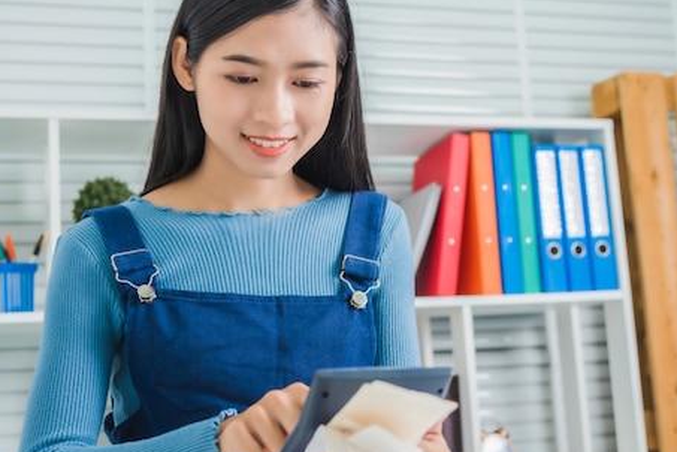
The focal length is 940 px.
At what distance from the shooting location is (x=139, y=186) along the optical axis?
7.86 feet

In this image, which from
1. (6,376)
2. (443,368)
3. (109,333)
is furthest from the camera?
(6,376)

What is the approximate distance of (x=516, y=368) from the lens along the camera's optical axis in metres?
2.60

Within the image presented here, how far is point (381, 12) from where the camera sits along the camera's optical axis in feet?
8.78

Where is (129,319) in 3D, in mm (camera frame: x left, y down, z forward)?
(266, 119, 1194)

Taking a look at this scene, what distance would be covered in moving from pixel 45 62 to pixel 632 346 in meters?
1.66

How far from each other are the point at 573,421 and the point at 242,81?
1.67 metres

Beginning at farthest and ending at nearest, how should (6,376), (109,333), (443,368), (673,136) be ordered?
(673,136), (6,376), (109,333), (443,368)

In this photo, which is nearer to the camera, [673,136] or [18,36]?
[18,36]

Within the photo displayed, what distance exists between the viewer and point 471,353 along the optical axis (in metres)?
2.24

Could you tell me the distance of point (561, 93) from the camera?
2.80 metres

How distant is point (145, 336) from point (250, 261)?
19 centimetres

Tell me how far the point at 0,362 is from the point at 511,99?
1577 mm

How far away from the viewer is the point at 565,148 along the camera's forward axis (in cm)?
239

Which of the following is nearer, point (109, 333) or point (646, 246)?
point (109, 333)

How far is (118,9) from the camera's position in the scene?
2470 mm

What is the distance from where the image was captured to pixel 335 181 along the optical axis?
1.43m

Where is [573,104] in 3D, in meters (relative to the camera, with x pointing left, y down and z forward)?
(-0.70, -0.36, 2.80)

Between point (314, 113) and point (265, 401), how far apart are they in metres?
0.52

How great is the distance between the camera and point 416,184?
254 centimetres

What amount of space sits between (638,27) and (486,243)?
1.10 metres

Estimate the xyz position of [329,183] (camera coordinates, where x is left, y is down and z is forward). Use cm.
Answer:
(1, -7, 144)

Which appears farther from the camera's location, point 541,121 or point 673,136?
point 673,136
